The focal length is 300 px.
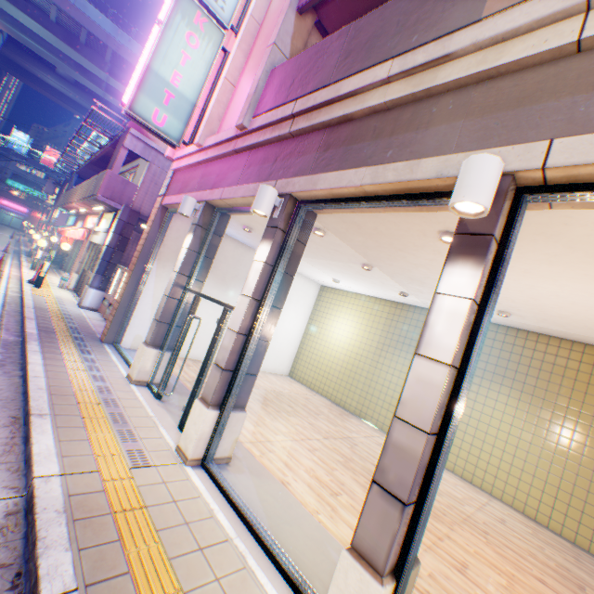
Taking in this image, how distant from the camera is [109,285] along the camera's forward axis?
39.3ft

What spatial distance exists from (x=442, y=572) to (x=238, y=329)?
428 cm

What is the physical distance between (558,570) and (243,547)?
5791 mm

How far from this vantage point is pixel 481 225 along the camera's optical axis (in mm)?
2549

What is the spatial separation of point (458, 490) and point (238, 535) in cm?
623

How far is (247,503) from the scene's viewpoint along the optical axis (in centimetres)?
388

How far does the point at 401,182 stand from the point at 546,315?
5449 millimetres

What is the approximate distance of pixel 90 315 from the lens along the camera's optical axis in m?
11.0

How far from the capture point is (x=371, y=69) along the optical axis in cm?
380

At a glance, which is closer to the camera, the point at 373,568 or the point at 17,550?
the point at 373,568

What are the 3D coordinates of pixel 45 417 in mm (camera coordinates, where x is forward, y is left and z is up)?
(4121, 3484, -1668)

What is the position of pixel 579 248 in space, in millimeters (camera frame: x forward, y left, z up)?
(3480, -3312, 571)

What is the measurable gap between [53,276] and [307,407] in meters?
17.0

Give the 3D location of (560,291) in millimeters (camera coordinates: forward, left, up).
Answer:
(4887, -4329, 84)

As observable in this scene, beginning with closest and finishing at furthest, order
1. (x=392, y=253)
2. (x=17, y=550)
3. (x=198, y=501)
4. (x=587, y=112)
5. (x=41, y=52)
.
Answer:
(x=587, y=112)
(x=17, y=550)
(x=198, y=501)
(x=392, y=253)
(x=41, y=52)

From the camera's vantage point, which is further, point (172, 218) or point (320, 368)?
point (320, 368)

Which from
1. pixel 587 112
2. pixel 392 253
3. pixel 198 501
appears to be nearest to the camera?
pixel 587 112

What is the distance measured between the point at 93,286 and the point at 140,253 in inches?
194

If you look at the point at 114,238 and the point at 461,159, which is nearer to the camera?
the point at 461,159

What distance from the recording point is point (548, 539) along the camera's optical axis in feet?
20.3

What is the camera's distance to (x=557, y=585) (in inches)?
183

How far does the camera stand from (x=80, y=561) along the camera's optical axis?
243cm

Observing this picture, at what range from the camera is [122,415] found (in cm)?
490
